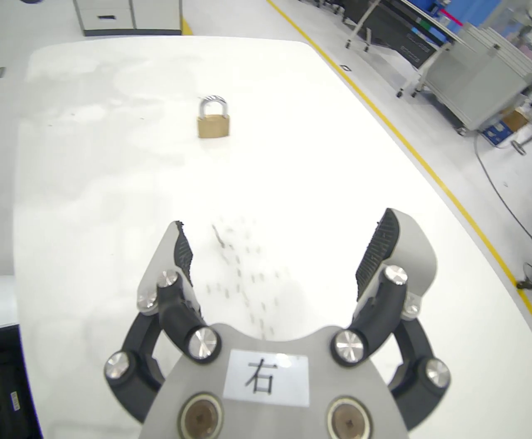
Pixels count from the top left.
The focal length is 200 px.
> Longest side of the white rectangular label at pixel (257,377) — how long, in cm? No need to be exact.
2 cm
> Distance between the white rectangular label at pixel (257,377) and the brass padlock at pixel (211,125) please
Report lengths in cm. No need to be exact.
28 cm
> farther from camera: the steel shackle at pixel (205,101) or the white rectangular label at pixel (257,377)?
the steel shackle
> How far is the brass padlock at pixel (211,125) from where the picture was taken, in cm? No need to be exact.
27 cm
